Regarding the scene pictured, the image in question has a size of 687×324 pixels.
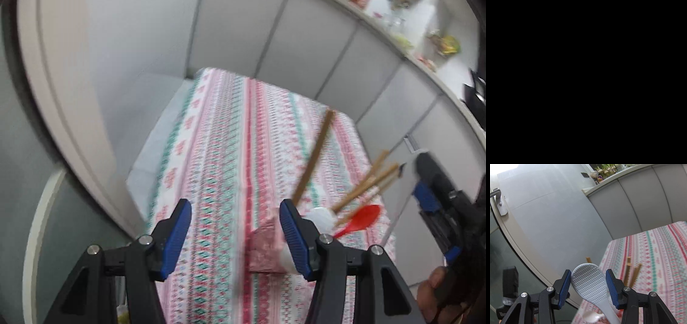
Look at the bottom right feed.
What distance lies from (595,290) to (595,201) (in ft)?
3.25

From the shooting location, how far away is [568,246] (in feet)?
2.04

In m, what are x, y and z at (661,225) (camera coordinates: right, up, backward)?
(0.770, 0.229, -0.719)

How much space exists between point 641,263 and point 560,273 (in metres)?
0.45

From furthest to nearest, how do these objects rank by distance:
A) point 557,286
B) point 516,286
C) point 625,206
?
1. point 625,206
2. point 516,286
3. point 557,286

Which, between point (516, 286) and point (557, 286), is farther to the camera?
point (516, 286)

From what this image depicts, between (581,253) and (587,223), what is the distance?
295mm

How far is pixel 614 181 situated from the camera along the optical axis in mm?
689

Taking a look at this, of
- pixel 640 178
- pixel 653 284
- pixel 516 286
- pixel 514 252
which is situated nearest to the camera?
pixel 516 286

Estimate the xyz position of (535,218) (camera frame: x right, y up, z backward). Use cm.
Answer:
(-32.3, 17.7, -47.4)

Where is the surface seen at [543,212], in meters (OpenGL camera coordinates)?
(-0.298, 0.229, -0.516)

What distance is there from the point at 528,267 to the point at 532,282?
0.224ft

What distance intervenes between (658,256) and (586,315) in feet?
1.20

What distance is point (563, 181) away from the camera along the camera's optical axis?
2.247 feet

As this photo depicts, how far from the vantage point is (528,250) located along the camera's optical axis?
0.32 m

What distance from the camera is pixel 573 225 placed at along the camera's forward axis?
0.69m

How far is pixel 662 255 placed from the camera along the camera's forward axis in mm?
306

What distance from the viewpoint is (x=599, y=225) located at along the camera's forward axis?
0.96 m

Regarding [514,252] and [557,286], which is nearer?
[557,286]

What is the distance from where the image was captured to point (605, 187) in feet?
2.53

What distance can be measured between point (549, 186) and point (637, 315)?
0.83 metres

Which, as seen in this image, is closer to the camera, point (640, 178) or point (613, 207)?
point (640, 178)

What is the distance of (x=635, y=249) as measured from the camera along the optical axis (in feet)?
1.48
